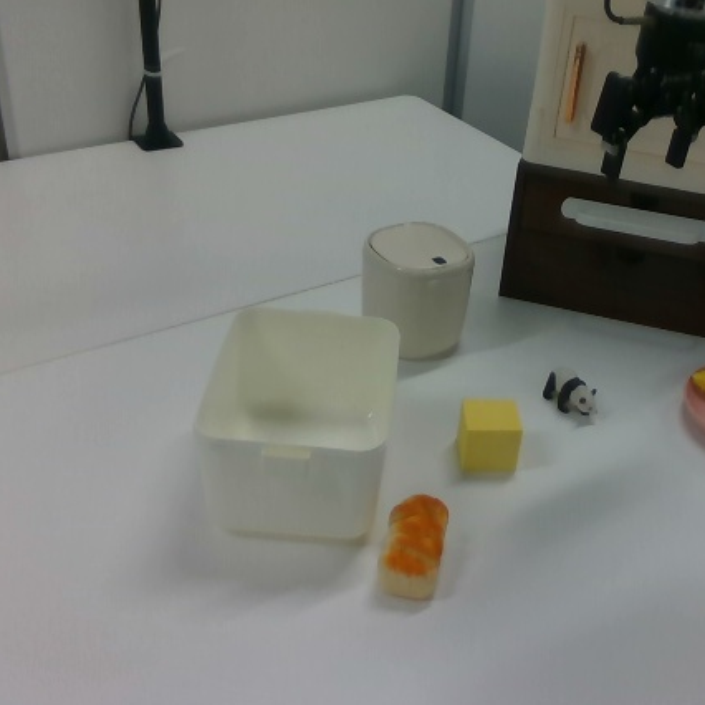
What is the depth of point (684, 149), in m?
1.06
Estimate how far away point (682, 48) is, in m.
0.95
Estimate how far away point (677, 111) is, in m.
1.02
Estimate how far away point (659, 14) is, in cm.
97.6
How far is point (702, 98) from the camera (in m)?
1.05
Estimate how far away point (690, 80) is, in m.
1.01
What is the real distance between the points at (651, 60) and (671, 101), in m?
0.06
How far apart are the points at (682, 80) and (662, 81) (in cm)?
2.7
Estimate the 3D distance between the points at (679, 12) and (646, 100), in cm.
8.8
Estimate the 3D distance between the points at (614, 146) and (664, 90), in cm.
7.1
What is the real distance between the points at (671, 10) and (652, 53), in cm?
4.2
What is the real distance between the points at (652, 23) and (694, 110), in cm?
10.8
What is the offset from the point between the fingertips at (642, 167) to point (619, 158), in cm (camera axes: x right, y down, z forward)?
-3.2, -0.2, -4.3
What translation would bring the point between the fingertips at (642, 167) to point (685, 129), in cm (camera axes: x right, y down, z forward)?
4.5, -3.9, -0.2
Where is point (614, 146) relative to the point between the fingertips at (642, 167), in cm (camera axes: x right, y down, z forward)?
-3.9, -1.3, -5.1
